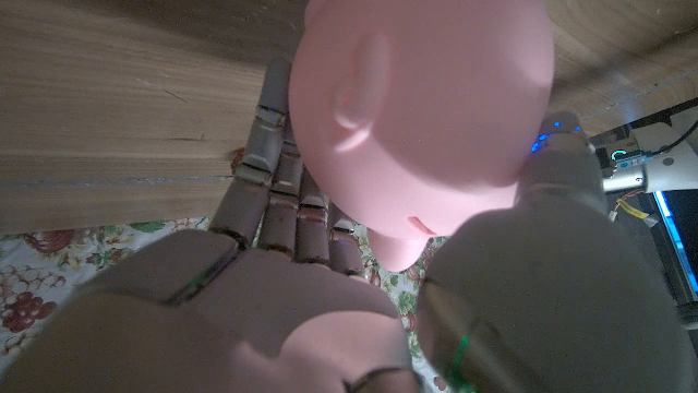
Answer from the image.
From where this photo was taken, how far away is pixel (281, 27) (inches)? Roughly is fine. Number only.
6
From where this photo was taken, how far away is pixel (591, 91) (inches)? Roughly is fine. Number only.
14
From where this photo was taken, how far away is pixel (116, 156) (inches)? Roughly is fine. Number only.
10
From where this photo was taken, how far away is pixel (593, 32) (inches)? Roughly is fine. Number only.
9
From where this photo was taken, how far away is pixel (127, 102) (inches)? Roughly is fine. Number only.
8
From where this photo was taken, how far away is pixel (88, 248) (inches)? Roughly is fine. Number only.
19
